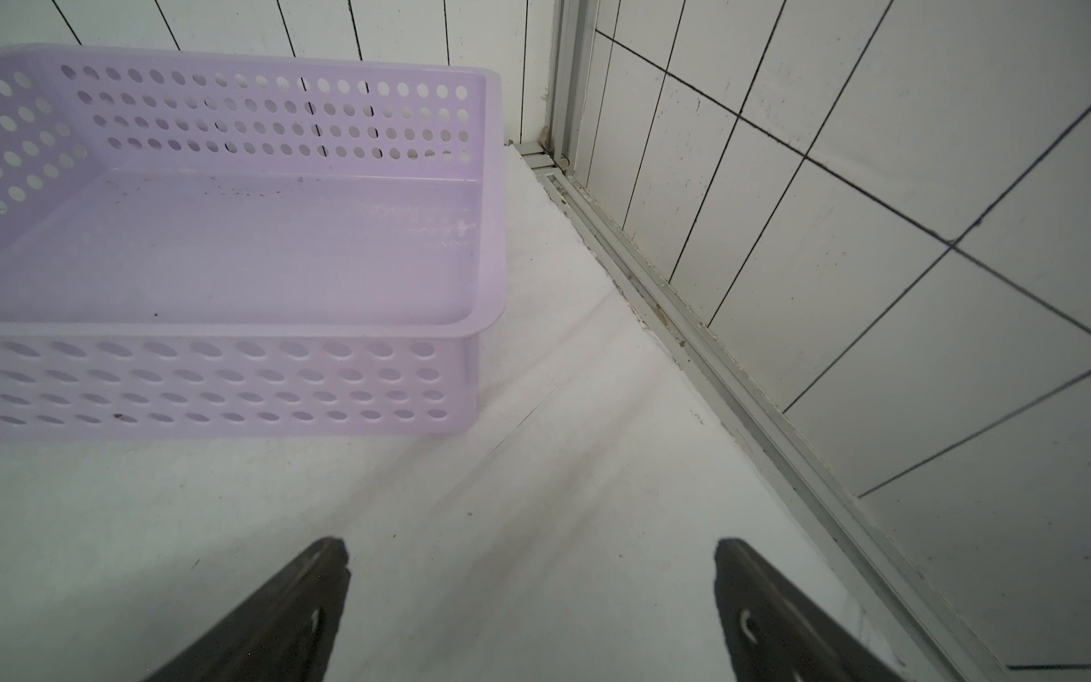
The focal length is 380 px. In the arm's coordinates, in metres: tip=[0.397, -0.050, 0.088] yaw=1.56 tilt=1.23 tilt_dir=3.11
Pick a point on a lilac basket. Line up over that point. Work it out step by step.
Lilac basket: pixel (252, 214)
Spot straight below the gripper: (523, 621)
Gap right in the picture ≈ -0.218 m
Gap up in the picture ≈ 0.243 m
Picture right, in the arm's axes = (cos(yaw), sin(yaw)) = (cos(1.56), sin(1.56)) = (0.011, 1.000)
Picture up, in the arm's axes = (-sin(yaw), cos(yaw)) = (-1.000, 0.011)
Move = gap right × picture right + gap up × picture up = -0.218 × (0.011, 1.000) + 0.243 × (-1.000, 0.011) = (-0.245, -0.215) m
Goal = tip + move = (0.397, -0.050) + (-0.245, -0.215) = (0.152, -0.265) m
Length of the move = √((-0.245)² + (-0.215)²) = 0.326 m
Already lined up (within 0.02 m)? 0.326 ≥ 0.02, so no
